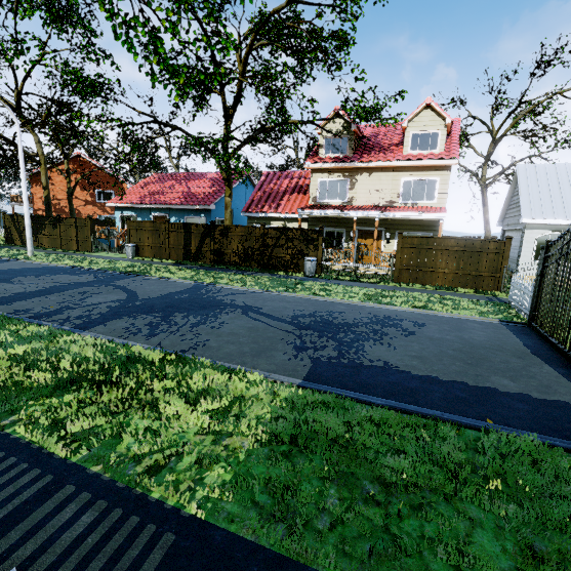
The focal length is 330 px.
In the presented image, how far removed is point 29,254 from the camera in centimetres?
2104

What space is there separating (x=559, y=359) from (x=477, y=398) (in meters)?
3.46

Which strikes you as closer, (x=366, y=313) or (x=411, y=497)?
(x=411, y=497)

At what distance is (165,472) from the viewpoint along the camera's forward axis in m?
3.25

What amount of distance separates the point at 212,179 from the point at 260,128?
9539 millimetres

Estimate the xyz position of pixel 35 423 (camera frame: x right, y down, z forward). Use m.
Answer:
(-2.97, 1.65, 3.94)

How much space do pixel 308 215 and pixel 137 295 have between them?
1224 cm

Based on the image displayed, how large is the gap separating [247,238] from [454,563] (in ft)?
57.0

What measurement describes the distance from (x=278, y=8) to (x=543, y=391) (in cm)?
1688

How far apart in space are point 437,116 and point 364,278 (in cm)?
970

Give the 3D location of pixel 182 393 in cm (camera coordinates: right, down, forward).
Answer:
(-148, 156, 475)

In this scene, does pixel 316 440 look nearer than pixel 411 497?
No

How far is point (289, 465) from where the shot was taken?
3323 mm

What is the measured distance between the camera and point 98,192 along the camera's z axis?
41270 mm

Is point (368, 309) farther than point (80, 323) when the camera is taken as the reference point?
Yes

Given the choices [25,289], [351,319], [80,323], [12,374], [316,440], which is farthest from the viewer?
[25,289]

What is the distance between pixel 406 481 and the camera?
10.6 ft

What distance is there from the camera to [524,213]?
55.1 ft

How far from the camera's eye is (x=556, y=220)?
16092 millimetres

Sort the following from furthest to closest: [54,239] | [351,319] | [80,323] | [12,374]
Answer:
[54,239] > [351,319] > [80,323] > [12,374]

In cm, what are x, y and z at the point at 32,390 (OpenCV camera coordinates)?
(-354, 147, 464)

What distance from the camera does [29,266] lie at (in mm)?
17336

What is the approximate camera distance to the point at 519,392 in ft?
17.9
